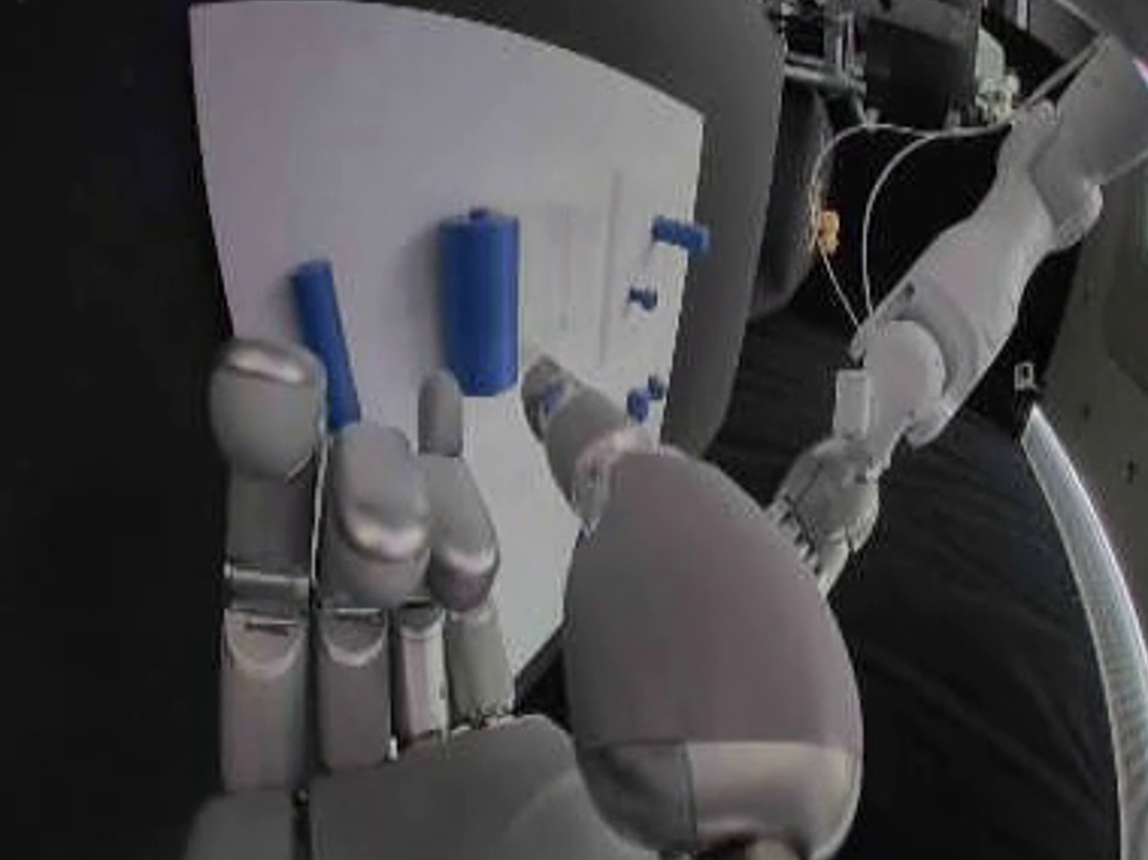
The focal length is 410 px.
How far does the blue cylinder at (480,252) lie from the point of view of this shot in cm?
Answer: 14.2 cm.
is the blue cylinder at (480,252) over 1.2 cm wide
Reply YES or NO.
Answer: YES.
